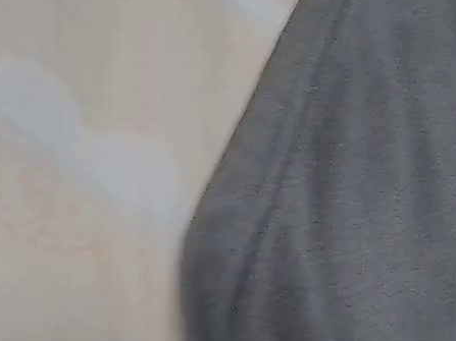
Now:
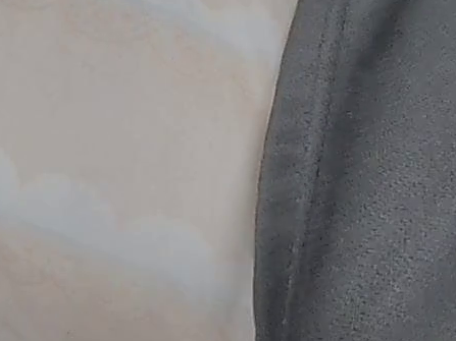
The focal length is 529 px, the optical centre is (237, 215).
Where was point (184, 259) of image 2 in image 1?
out of view
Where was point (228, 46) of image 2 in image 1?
[97, 194]
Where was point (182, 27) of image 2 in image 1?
[36, 157]
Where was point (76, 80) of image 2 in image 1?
out of view
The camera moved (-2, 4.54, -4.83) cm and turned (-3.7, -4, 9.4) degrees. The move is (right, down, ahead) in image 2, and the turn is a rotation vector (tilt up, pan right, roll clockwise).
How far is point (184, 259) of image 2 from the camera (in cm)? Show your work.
In image 1: out of view, so can't triangulate
Estimated depth ≈ 14.0 cm
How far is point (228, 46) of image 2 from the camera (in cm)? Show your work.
In image 1: (97, 194)
Lens distortion: too large to triangulate
Estimated depth ≈ 16.1 cm
